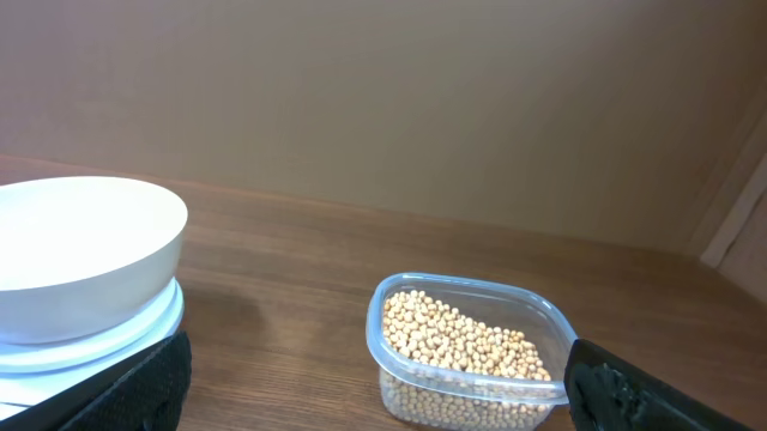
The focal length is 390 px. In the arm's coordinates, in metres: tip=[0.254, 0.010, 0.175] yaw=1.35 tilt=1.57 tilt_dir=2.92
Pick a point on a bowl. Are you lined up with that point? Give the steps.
Bowl: pixel (91, 228)
Where the gripper would land if lowered vertically: below the image
Gap right in the image ~ -0.251 m
Gap up in the image ~ 0.244 m
Image right, in the arm's axes = (cos(yaw), sin(yaw)) = (cos(1.35), sin(1.35)) = (0.219, 0.976)
Image up, in the arm's axes = (-sin(yaw), cos(yaw)) = (-0.976, 0.219)
Move = gap right * image right + gap up * image up = -0.251 * (0.219, 0.976) + 0.244 * (-0.976, 0.219) = (-0.293, -0.192) m
Target = tip + move = (0.254, 0.010) + (-0.293, -0.192) = (-0.039, -0.182) m
Distance to move = sqrt((-0.293)**2 + (-0.192)**2) = 0.350 m
Lined up (within 0.02 m)? 0.350 >= 0.02, so no
